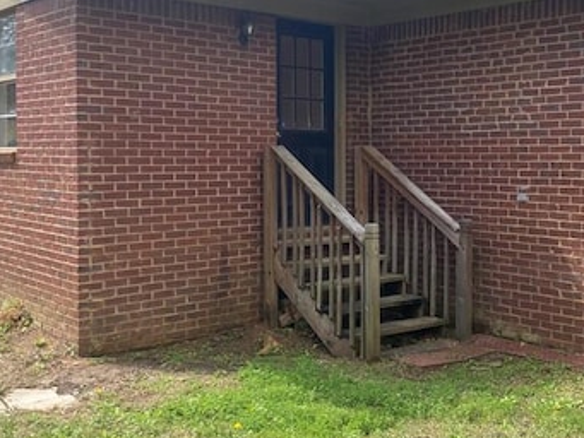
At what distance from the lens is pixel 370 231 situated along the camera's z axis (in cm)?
597

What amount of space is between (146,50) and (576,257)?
3.94m

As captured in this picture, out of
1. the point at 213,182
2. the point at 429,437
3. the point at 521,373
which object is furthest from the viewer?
the point at 213,182

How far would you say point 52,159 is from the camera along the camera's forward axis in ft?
21.8

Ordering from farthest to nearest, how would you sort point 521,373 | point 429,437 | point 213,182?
point 213,182 → point 521,373 → point 429,437

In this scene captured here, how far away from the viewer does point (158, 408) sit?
502 centimetres

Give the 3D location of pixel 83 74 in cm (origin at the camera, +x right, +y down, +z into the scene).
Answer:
(-163, -114, 622)

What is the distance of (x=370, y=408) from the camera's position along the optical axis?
4.93 metres

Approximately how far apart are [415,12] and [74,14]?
3195mm

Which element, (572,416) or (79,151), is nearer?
(572,416)

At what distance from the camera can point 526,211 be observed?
259 inches

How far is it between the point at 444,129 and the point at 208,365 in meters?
3.10

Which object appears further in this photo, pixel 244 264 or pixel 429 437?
pixel 244 264

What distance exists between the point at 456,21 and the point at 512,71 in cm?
84

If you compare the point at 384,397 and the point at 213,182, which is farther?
the point at 213,182

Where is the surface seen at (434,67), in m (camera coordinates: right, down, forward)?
(1.37, -1.46, 7.33)

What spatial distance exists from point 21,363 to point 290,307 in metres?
2.28

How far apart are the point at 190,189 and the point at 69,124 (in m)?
1.13

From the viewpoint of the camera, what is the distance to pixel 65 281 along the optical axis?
648cm

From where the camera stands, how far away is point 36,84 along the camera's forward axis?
688cm

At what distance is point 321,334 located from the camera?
6.40m

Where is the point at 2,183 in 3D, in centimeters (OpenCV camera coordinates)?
(-272, -35, 763)

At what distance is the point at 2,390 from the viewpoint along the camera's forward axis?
5.55 meters
